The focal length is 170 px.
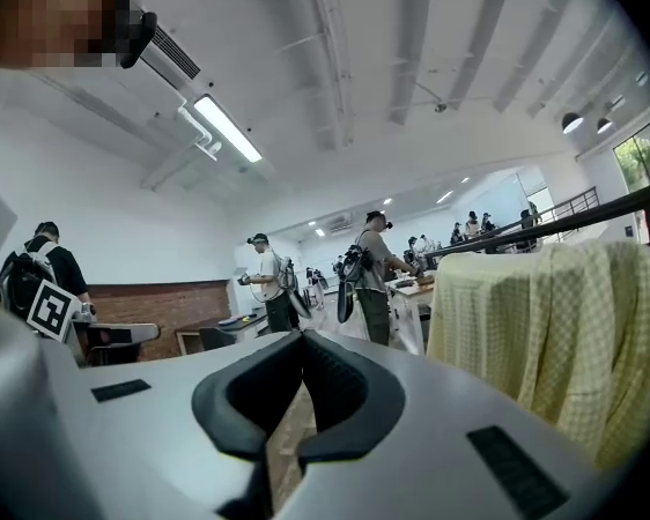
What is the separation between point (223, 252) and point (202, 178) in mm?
1477

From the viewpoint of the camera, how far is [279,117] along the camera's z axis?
208.9 cm

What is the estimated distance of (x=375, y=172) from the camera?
3107mm

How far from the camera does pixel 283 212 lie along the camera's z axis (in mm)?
3338

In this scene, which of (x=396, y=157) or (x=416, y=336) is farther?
(x=396, y=157)

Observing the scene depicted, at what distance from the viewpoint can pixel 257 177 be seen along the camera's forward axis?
3.240 meters

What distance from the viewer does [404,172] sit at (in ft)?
9.959

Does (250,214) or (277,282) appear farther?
(250,214)

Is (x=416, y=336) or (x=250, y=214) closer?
(x=416, y=336)

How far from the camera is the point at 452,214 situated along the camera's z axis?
17.901 feet

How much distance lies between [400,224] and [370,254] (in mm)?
4764

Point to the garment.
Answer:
(563,332)

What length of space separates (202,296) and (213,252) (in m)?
0.841

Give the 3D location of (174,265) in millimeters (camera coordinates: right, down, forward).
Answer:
(-2201, 117, 2050)

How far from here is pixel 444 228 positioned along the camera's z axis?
5.475 m

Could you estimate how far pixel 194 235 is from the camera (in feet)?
8.283

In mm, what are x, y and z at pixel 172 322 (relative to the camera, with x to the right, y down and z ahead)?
(-2093, 939, 1890)

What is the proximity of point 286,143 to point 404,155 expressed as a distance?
2291 mm
